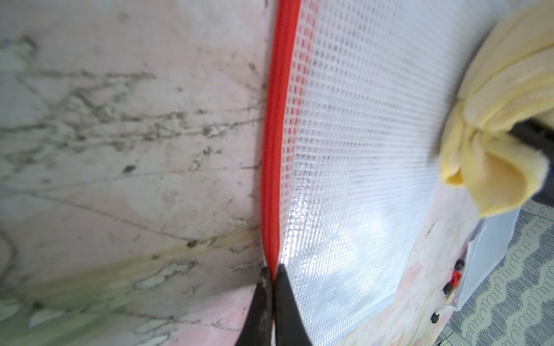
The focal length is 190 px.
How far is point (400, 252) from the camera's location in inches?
6.61

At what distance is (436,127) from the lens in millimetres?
128

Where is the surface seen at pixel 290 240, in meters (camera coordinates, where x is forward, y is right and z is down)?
(0.095, 0.008, 0.033)

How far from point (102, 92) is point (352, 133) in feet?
0.29

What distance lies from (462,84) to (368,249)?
118 mm

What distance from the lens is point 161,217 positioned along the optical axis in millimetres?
63

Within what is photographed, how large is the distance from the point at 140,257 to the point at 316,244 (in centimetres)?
8.1

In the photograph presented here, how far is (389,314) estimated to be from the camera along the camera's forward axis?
0.22 metres

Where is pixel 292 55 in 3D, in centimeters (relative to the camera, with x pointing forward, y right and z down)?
(6.5, 0.7, -3.5)

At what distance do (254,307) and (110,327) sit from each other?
0.162ft

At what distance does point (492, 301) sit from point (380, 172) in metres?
0.70

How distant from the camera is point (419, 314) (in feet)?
0.94

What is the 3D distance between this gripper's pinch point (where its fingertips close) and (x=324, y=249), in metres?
0.03

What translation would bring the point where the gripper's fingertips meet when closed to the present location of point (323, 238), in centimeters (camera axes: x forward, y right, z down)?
(1.2, 2.8, -1.5)

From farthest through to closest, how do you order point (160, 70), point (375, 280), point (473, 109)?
point (375, 280), point (473, 109), point (160, 70)

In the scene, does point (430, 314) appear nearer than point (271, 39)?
No

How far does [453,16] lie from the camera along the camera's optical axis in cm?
9.9

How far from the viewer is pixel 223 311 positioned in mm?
90

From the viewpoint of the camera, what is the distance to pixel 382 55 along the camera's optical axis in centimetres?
8.3

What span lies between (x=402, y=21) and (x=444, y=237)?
24.3 centimetres

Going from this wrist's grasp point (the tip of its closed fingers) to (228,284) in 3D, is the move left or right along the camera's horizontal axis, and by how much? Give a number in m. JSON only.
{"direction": "left", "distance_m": 0.020}

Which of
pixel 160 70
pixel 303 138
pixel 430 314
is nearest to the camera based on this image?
pixel 160 70

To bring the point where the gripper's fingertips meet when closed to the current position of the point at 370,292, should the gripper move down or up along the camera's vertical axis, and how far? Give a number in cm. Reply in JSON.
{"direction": "down", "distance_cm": 4.8}

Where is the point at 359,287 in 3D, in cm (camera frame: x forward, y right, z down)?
(14.8, 6.6, 8.5)

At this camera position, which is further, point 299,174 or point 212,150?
point 299,174

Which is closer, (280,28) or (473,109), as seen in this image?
(280,28)

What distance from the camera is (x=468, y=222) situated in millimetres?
256
